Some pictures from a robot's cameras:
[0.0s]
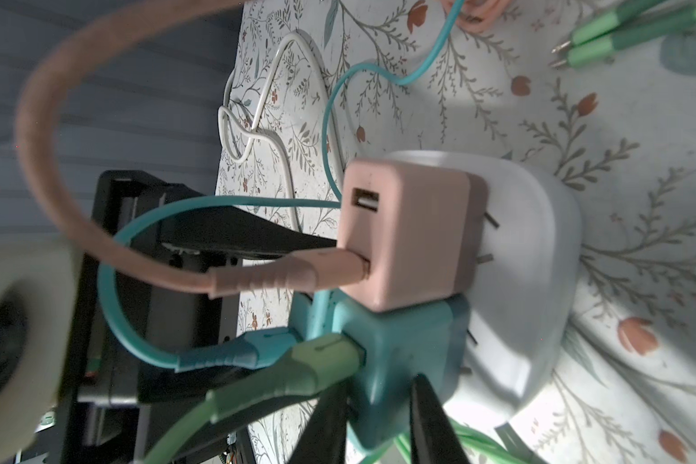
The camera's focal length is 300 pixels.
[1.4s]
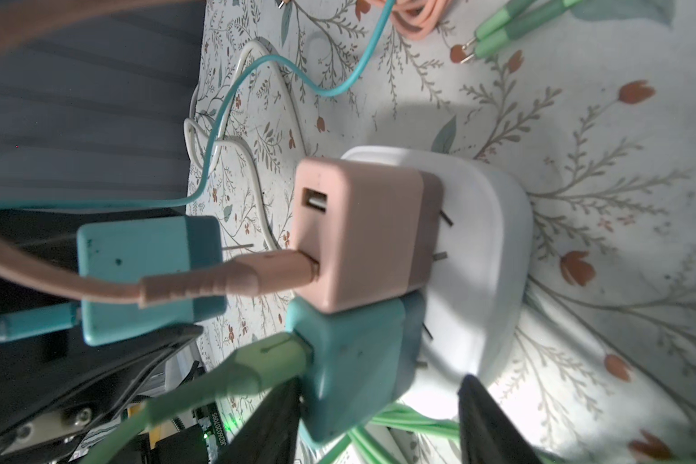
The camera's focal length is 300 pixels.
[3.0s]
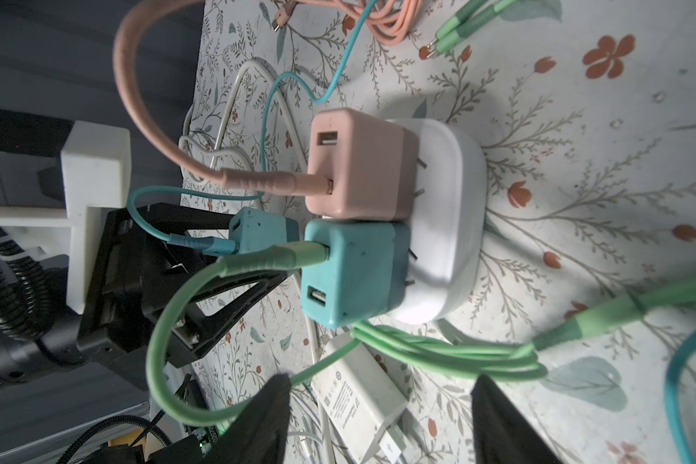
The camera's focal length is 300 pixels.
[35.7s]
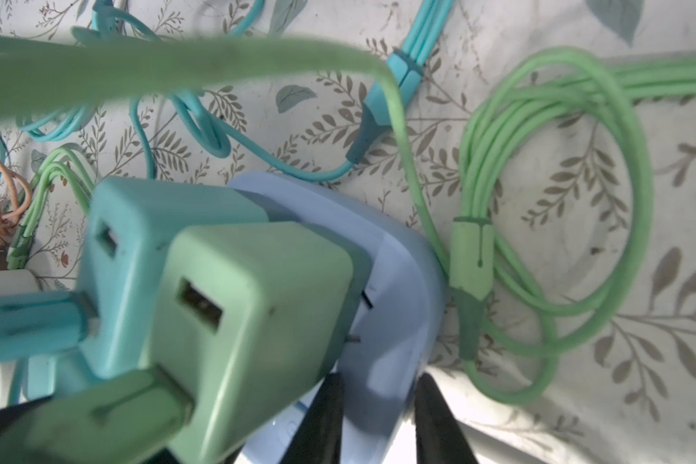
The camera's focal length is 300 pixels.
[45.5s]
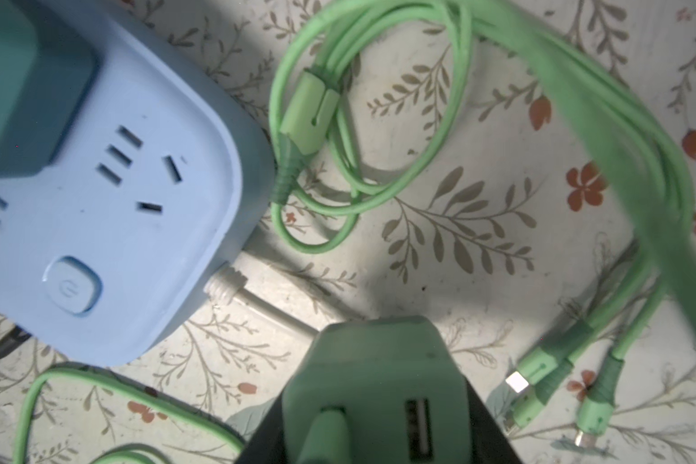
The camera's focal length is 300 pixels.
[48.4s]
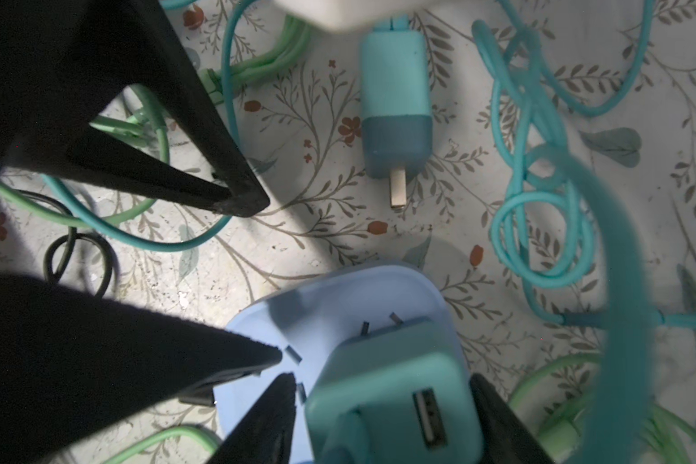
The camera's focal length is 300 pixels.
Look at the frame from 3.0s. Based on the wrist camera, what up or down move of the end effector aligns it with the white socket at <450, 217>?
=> 2.7 centimeters up
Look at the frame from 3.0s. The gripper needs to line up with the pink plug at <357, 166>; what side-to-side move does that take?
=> 0.8 centimeters to the left
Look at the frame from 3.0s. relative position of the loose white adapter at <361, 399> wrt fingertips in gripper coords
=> 1.0 centimeters to the left, 8.4 centimeters down and 5.4 centimeters forward
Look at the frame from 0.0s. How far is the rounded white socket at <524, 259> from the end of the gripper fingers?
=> about 6.1 centimeters
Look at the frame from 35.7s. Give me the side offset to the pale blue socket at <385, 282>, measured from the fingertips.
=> 0.2 centimeters to the right
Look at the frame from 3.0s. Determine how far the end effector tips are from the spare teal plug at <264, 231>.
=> about 15.8 centimeters
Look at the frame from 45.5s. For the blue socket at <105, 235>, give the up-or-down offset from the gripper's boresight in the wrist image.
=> 4.0 centimeters up
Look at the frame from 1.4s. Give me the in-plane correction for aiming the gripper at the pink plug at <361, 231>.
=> 0.4 centimeters to the left and 4.7 centimeters up
